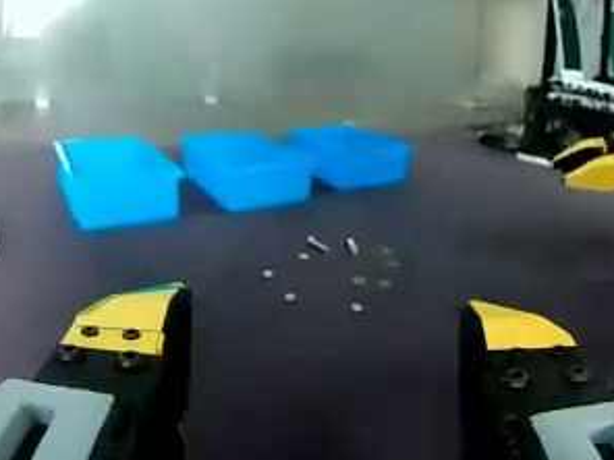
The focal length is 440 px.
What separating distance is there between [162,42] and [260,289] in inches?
20.13

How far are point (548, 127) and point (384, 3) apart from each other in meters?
0.453

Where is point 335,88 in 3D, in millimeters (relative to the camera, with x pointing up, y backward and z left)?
(296, -886, -58)

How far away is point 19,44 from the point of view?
0.530 metres

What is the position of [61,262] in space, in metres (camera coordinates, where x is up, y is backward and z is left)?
(-0.039, -0.334, 0.206)

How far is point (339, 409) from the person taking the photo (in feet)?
0.759

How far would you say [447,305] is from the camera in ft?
1.077

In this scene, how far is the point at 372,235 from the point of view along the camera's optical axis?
17.70 inches

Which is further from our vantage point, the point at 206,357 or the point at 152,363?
the point at 206,357

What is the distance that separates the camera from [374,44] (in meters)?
0.896

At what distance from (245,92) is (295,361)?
0.621 meters

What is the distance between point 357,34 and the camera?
0.862 m

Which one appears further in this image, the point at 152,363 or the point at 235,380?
the point at 235,380

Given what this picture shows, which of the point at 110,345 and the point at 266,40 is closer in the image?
the point at 110,345

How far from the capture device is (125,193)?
0.403m

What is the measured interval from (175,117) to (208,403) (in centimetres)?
60.2

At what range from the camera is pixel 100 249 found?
1.201 ft
